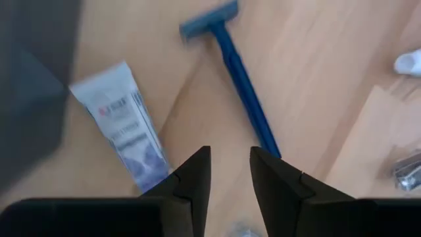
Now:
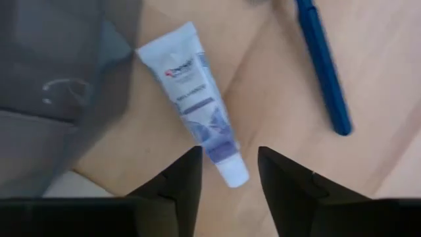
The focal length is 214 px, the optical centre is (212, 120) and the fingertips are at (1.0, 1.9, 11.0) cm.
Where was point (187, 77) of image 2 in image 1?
[121, 115]
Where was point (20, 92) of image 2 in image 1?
out of view
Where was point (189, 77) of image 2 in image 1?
[123, 115]
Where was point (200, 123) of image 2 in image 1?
[134, 159]
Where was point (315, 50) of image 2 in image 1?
[242, 92]
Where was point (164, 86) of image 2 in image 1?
[98, 123]
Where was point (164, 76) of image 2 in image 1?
[98, 113]
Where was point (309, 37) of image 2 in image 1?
[236, 80]
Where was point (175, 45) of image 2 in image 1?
[109, 85]
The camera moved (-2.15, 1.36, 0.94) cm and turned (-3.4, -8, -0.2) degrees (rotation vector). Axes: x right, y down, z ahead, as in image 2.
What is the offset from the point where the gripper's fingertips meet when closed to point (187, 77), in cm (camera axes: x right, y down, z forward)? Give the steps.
Match in image 1: (121, 115)
Lens distortion: small
Corrected for the turn = (121, 115) rotated by (3.4, 8, 0.2) degrees = (154, 103)
Disparity in x = 154 - 187 = -33 px
Pixels from centre = 154 - 212 = -58 px
Depth = (focal length * move right - pixels from centre * move ahead) / disparity = (214 * (-2.15) - (-58) * 0.94) / (-33) = (-460.1 - (-54.52)) / (-33) = -405.58 / (-33) = 12.3 cm
Right of the camera = (x - centre x) * depth / focal length = (187 - 212) * 12.3 / 214 = -1.4 cm
Down from the camera = (y - centre y) * depth / focal length = (77 - 120) * 12.3 / 214 = -2.5 cm
Offset = (right, down, depth) - fingertips = (-1.4, -2.5, 12.3) - (1.0, 1.9, 11.0) = (-2.4, -4.4, 1.3) cm
Between the fingers? no
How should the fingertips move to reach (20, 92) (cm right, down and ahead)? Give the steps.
Match in image 1: out of view, so can't triangulate
Estimated depth ≈ 12.7 cm
Right of the camera = (x - centre x) * depth / focal length = (20 - 212) * 12.7 / 214 = -11.4 cm
Down from the camera = (y - centre y) * depth / focal length = (92 - 120) * 12.7 / 214 = -1.7 cm
Offset = (right, down, depth) - fingertips = (-11.4, -1.7, 12.7) - (1.0, 1.9, 11.0) = (-12.4, -3.6, 1.7) cm
Between the fingers? no
